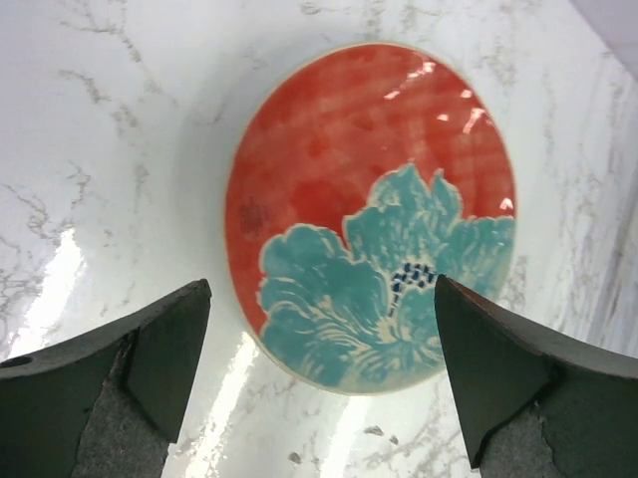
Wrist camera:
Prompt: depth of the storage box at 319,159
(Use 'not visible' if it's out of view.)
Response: not visible

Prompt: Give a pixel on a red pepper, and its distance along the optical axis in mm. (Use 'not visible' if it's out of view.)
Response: not visible

